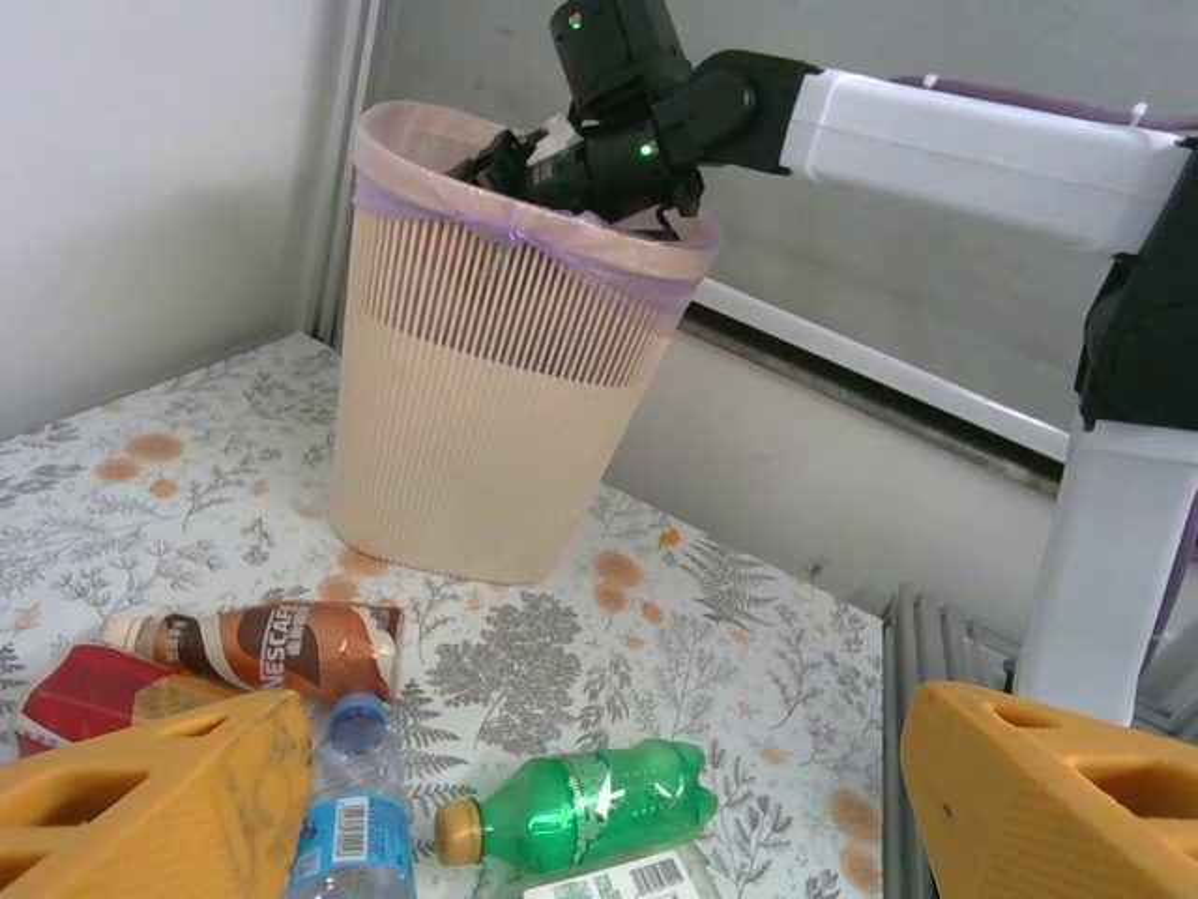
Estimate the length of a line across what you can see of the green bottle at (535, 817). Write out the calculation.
Real size ~ 15.5 cm
Endpoints: (436, 835), (702, 787)
Size in the image = sqrt((702 - 436)**2 + (835 - 787)**2) = 270 px
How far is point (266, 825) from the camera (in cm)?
8.4
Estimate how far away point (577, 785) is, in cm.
39.3
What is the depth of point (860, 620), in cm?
71.7
